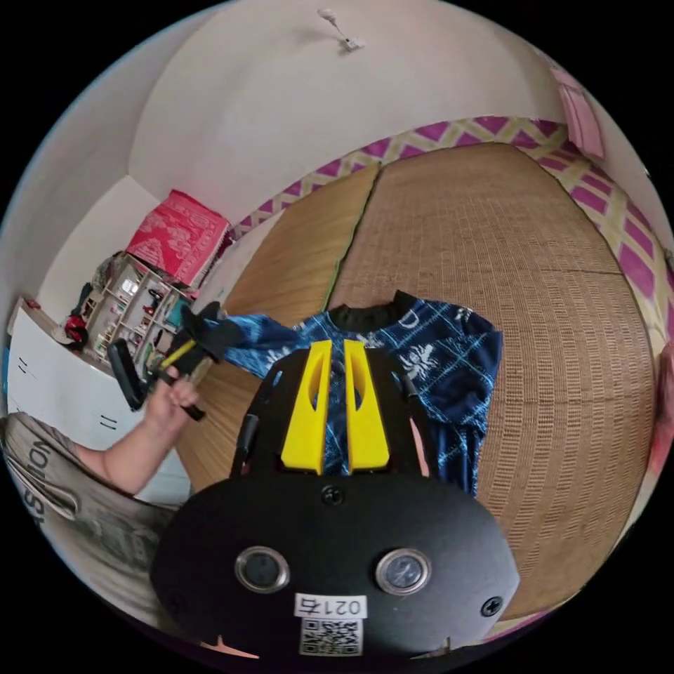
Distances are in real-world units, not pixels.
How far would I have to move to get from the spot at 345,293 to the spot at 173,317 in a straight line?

226.3 cm.

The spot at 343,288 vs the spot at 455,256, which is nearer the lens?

The spot at 455,256.

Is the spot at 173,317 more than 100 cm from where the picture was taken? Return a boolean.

True

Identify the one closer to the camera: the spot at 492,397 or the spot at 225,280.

The spot at 492,397.

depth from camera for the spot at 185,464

61.6 cm.

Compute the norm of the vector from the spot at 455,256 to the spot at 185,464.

123.5 cm.

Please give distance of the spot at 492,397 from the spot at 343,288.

45.9 cm.

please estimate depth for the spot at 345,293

54.8 cm.

